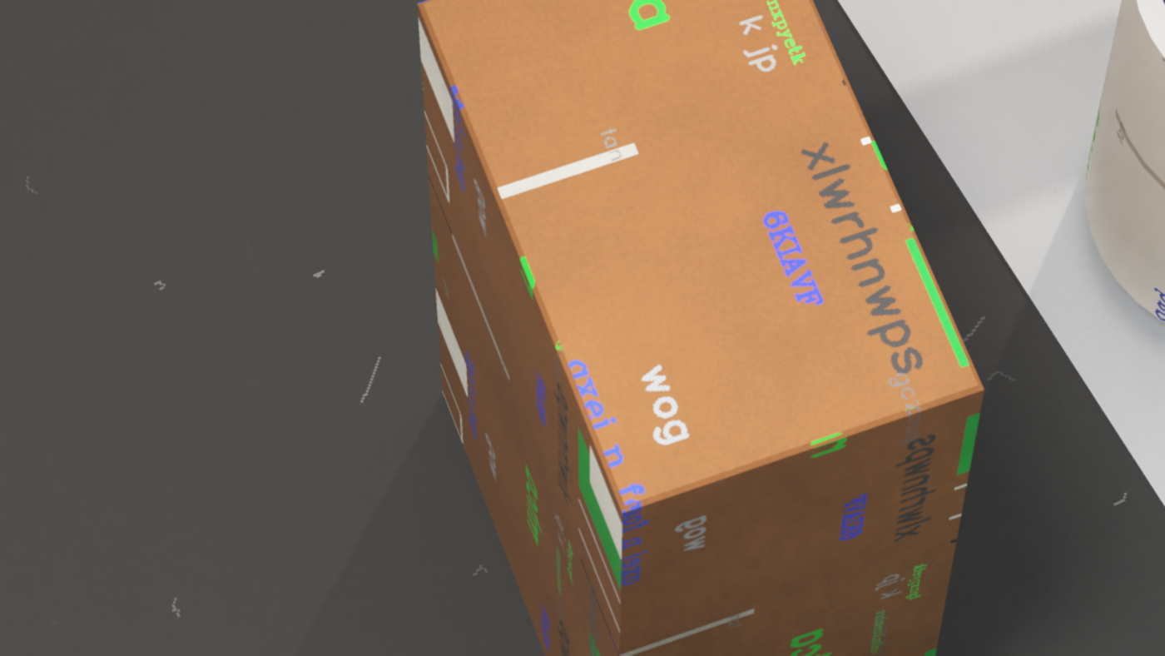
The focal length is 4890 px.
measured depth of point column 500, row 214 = 812 millimeters
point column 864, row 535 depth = 837 millimeters
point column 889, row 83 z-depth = 1004 millimeters
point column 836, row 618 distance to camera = 870 millimeters
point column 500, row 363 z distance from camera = 874 millimeters
